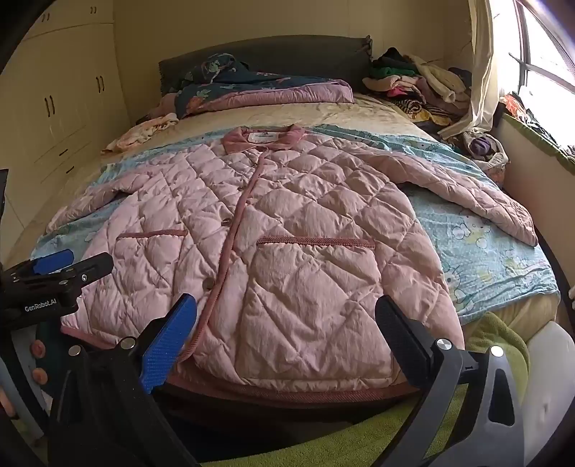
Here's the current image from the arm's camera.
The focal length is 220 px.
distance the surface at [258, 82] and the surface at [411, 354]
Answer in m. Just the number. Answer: 1.656
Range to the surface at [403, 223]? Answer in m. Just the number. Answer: 0.267
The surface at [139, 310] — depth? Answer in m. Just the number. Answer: 0.206
